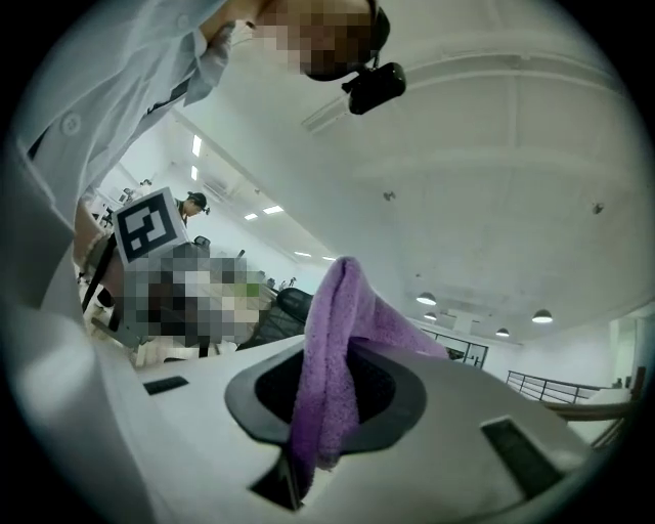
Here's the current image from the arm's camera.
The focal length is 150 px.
1. How much farther than the cloth located at [330, 329] is the surface at [306, 126] from the camera (meters)? Digits only.
1.80
2. how about the surface at [454, 199], is it farther than 0.9 m from the camera
Yes.
3. Based on this photo, what's the distance between the cloth located at [330, 329] and the surface at [335, 150] (meters)? Digits only.
2.88
4. Checking: how far is the surface at [335, 150] from my camera right now (meters)? Digits only.
2.29
5. Tell me the distance from the viewpoint to the surface at [443, 177]. [meters] Digits only.
1.88
6. How far is the surface at [306, 126] located from the surface at [455, 186] (meters)? Digits only.
2.48
7. What is the distance between the camera and the surface at [375, 164] (meters)? Digits only.
2.23
8. Is the gap between the camera and the surface at [455, 186] smaller than 0.8 m?
No.
